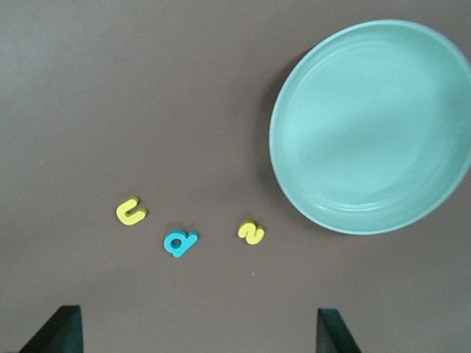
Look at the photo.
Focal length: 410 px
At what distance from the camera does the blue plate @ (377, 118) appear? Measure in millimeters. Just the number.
387

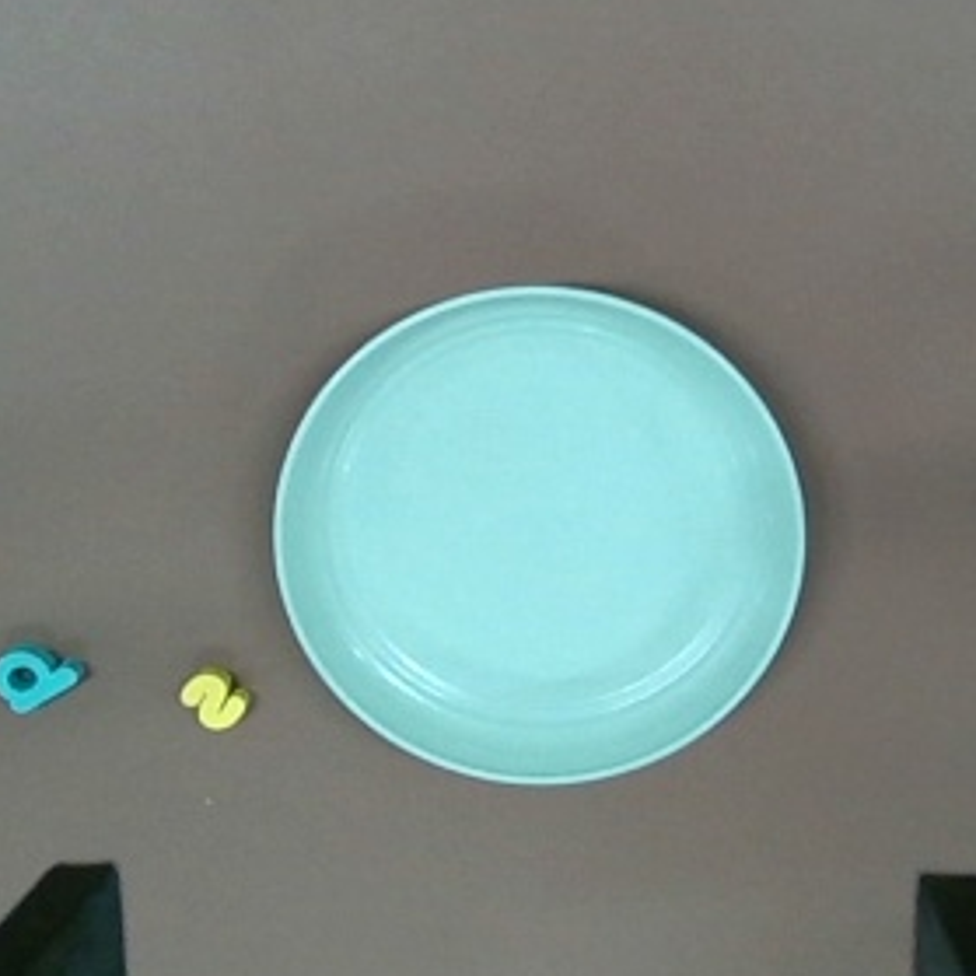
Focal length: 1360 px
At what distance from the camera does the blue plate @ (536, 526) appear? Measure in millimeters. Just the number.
528

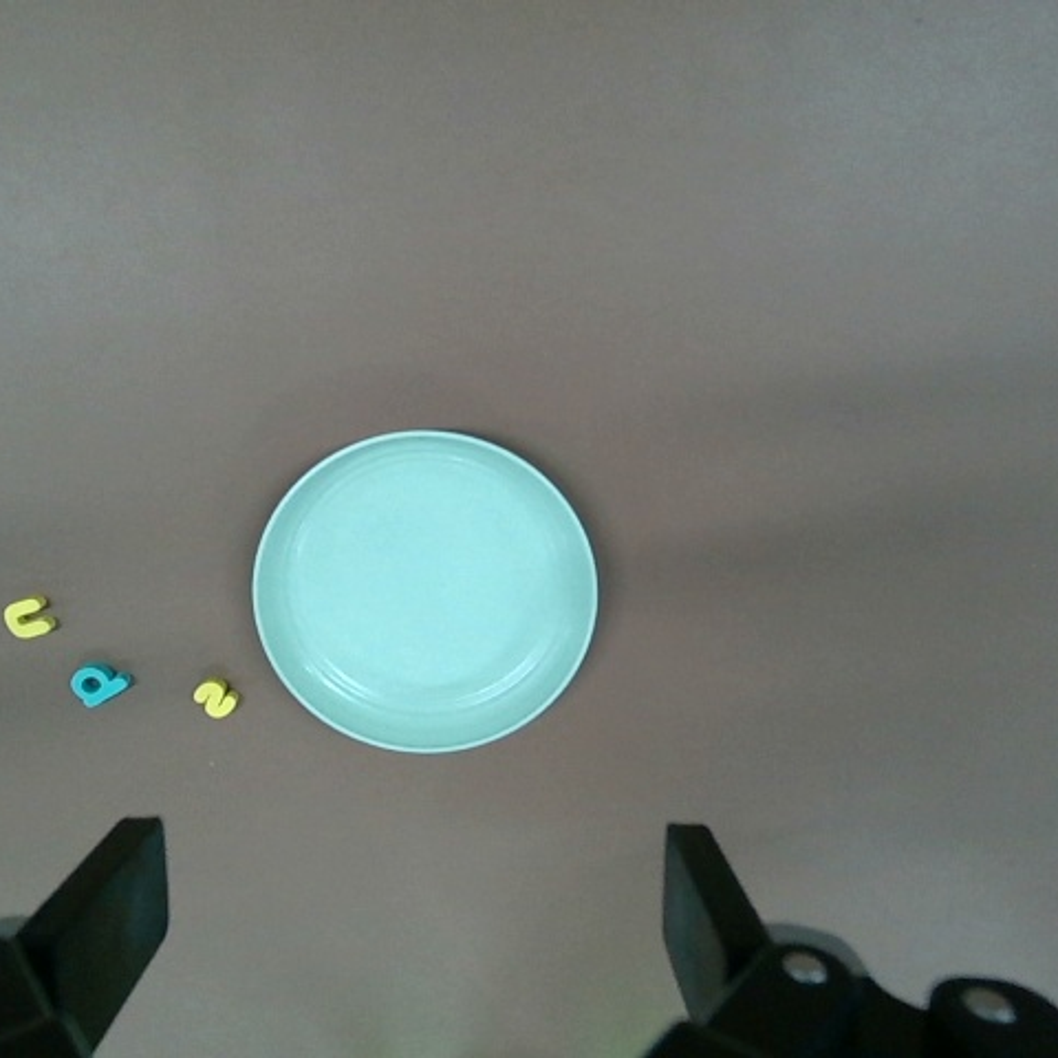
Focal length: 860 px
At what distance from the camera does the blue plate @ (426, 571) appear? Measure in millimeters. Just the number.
510

